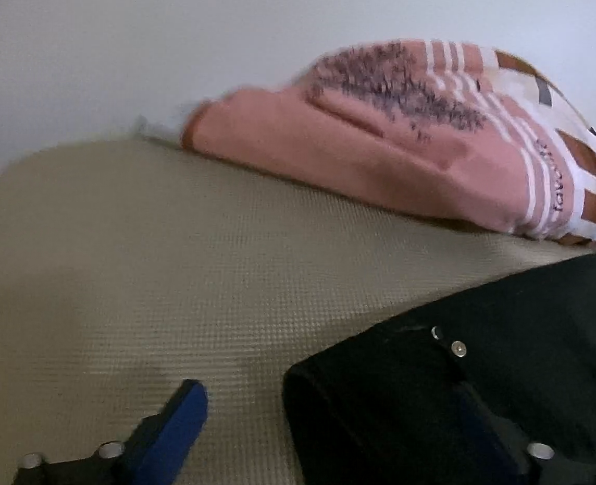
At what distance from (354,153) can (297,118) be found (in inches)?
2.03

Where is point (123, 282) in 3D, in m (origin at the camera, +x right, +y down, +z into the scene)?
(-0.103, 0.020, 0.168)

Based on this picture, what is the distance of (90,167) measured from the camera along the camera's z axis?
241 millimetres

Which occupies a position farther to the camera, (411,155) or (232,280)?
(411,155)

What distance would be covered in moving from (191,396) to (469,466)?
0.121 m

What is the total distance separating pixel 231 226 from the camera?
213 mm

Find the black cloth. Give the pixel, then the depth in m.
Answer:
(507, 358), 0.154 m

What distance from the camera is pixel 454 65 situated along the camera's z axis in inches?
12.68

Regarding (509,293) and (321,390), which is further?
(509,293)

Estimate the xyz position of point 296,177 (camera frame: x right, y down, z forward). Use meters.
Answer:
(-0.001, -0.051, 0.249)

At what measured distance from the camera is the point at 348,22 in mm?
304

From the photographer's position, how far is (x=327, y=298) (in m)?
0.185

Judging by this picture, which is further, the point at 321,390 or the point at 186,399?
the point at 321,390

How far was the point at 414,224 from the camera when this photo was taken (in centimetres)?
25.0

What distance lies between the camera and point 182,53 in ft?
1.000

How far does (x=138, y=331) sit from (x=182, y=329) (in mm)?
24

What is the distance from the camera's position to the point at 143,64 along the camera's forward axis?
0.302m

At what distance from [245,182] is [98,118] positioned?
0.251 metres
